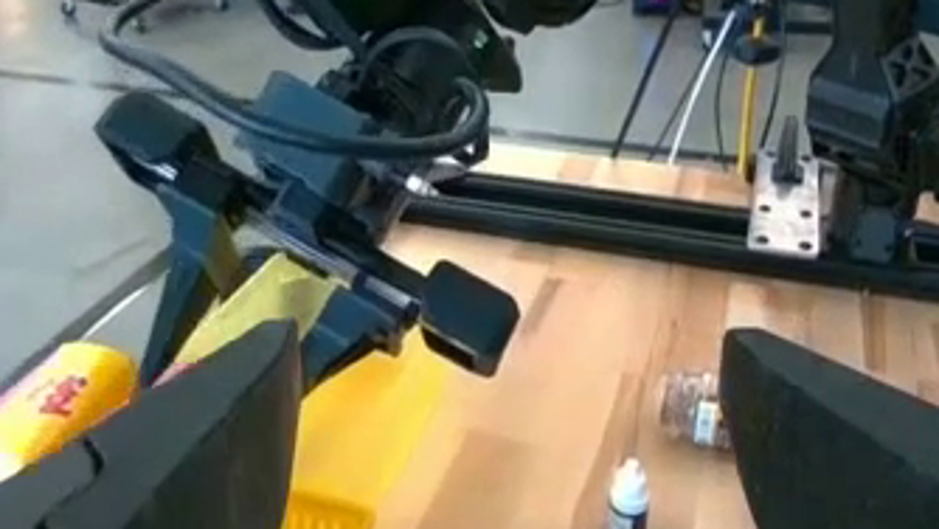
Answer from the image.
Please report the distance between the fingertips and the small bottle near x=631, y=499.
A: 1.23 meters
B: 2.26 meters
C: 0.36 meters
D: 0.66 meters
C
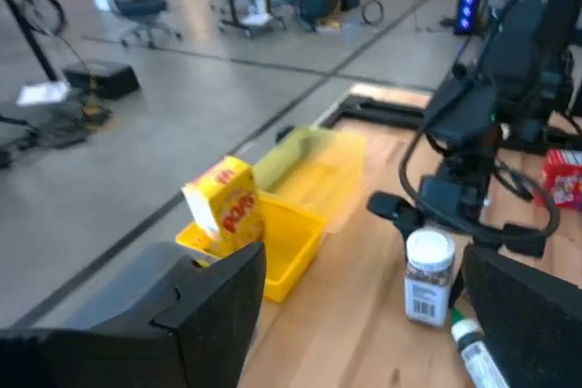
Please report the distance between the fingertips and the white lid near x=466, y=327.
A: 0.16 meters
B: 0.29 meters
B
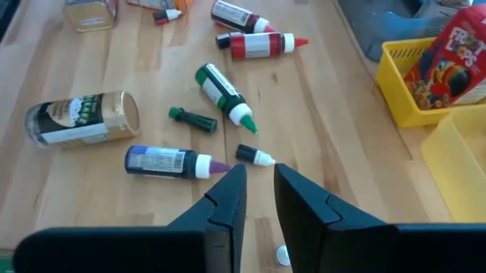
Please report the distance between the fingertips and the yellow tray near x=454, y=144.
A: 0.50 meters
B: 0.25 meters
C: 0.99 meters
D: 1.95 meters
B
